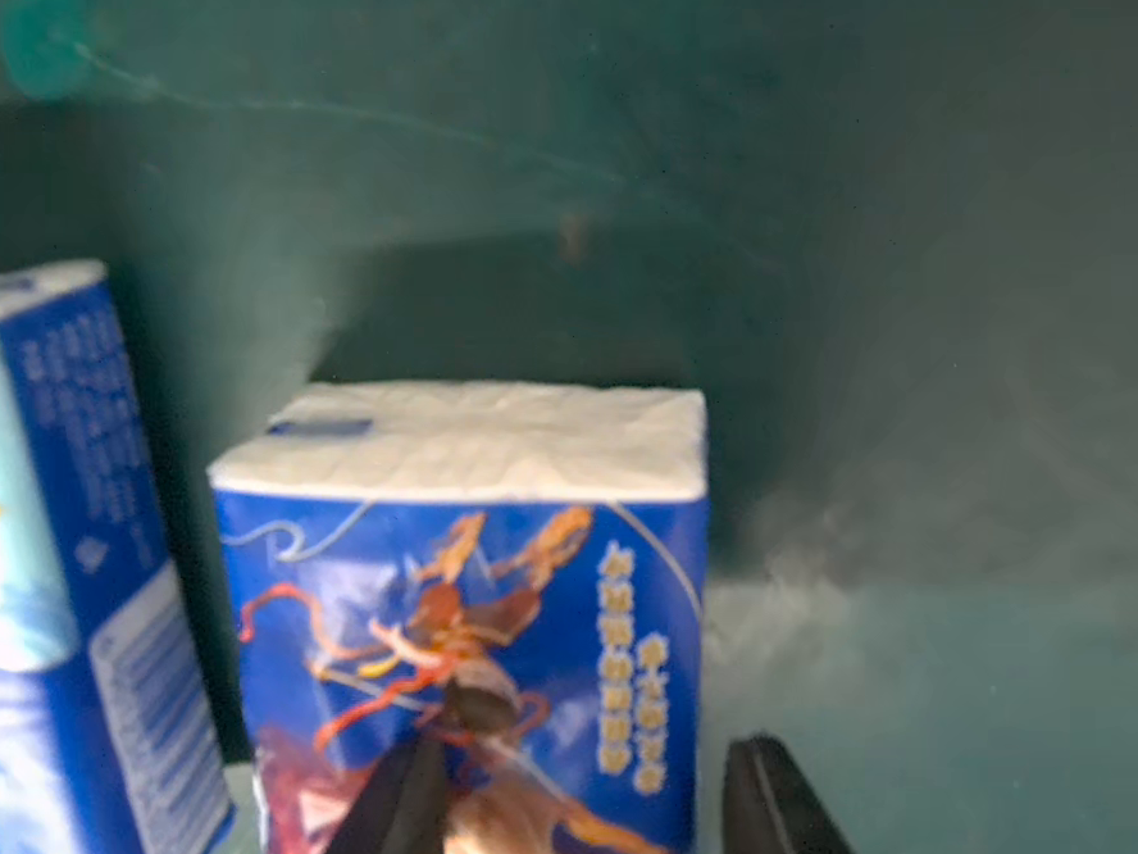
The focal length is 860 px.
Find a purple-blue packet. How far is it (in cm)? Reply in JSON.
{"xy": [478, 572], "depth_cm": 8.4}
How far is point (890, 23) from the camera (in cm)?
9.9
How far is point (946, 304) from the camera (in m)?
0.106
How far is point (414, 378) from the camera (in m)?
0.110
